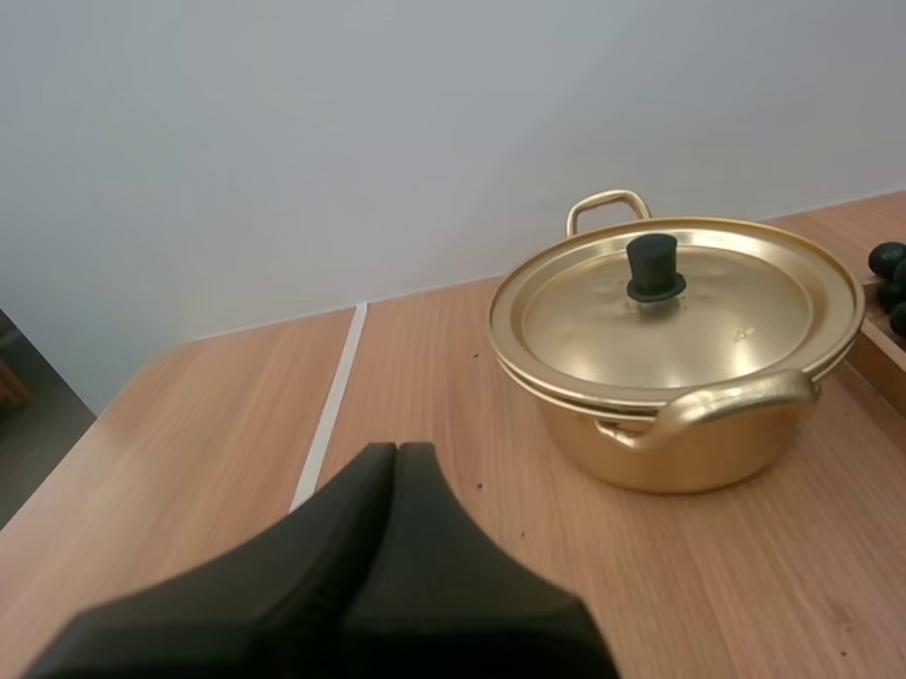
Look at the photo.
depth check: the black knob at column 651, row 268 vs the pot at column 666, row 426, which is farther black knob
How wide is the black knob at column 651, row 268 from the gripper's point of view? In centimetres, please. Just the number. 2.0
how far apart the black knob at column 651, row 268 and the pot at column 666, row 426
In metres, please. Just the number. 0.087
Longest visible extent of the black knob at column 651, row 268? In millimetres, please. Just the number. 32
